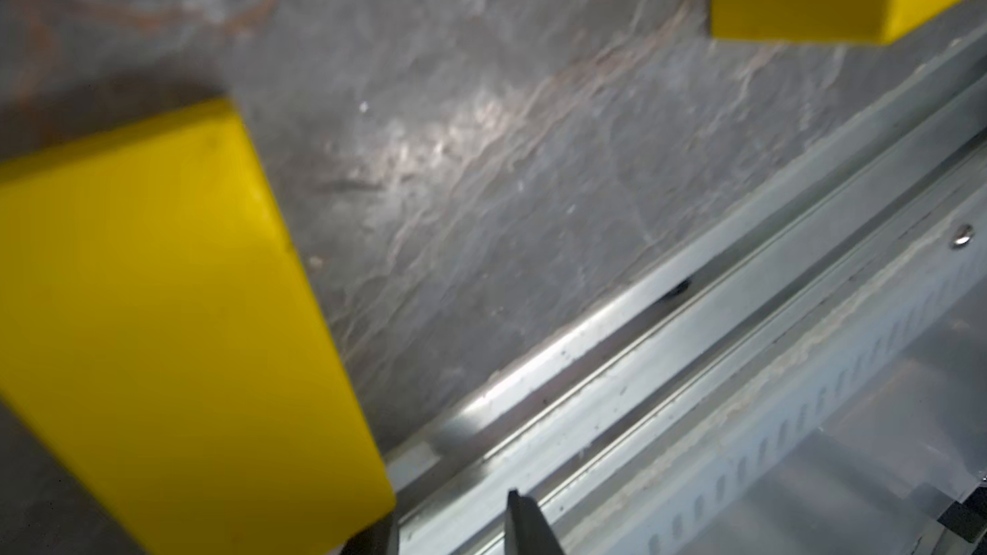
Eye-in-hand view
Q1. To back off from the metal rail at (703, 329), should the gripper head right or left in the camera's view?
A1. left

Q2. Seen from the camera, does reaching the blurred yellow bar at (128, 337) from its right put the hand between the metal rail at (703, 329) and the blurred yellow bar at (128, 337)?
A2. yes

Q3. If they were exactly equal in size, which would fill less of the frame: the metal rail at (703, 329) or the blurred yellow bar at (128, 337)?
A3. the metal rail

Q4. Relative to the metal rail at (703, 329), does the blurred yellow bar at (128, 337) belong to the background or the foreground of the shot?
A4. the foreground

